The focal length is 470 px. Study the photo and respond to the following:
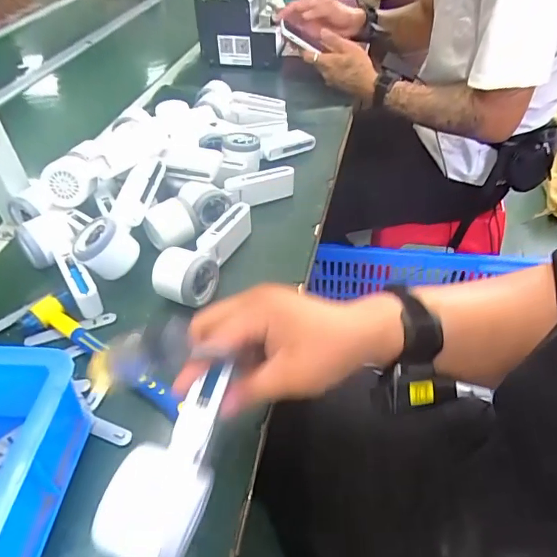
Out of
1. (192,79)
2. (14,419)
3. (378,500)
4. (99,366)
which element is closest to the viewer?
(99,366)

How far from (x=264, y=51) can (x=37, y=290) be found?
74.2 centimetres

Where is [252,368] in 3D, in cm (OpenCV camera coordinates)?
(-1.9, 6.7, 35.1)

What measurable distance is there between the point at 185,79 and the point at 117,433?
83.7 cm

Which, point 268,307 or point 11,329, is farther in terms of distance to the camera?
point 11,329

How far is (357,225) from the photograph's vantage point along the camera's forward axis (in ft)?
3.478

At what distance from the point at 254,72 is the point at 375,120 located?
369 millimetres

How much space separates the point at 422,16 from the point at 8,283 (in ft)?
3.295

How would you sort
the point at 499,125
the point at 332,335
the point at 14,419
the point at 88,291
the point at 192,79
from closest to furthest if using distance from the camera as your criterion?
1. the point at 332,335
2. the point at 14,419
3. the point at 88,291
4. the point at 499,125
5. the point at 192,79

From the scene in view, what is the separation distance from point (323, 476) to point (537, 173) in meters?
0.766

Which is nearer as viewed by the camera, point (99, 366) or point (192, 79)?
point (99, 366)

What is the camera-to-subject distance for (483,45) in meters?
0.734

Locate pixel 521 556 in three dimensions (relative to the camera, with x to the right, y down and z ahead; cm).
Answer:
(14.2, 16.2, 27.6)

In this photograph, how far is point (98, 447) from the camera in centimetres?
41.1

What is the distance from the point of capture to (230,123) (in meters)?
0.802

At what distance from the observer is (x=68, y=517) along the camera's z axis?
374 millimetres

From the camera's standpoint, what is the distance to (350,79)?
0.901 metres

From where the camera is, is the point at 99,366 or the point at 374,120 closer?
the point at 99,366

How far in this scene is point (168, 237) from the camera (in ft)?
1.942

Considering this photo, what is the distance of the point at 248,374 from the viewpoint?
13.78 inches

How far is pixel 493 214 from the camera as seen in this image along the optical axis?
1057mm

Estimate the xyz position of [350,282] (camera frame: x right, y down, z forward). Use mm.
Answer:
(178, 10, 1171)

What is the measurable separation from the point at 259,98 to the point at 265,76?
10.98 inches
